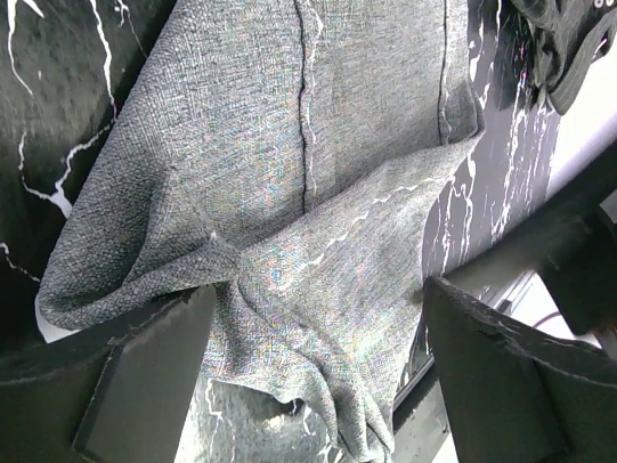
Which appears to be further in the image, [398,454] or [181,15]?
[398,454]

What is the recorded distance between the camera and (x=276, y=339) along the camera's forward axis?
176 millimetres

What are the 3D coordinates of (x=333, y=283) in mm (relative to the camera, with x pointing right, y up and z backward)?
(12, -25, -218)

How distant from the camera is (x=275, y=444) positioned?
0.769ft

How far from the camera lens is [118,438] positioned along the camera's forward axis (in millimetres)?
86

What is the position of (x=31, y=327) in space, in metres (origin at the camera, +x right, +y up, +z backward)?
(-0.075, -0.026, -0.122)

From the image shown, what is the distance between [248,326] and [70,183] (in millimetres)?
78

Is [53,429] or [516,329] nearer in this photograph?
[53,429]

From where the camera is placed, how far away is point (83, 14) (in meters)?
0.114

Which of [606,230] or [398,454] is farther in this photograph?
[398,454]

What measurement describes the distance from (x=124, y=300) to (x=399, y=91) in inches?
7.07

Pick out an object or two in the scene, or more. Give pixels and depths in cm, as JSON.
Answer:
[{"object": "napkin", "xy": [297, 180], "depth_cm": 18.9}]

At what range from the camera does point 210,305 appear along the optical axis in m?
0.153

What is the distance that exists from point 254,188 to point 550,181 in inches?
26.39

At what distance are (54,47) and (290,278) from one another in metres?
0.116

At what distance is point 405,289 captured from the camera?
0.889 ft

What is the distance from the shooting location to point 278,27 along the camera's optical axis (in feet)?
0.523

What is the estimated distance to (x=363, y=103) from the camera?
0.702 ft
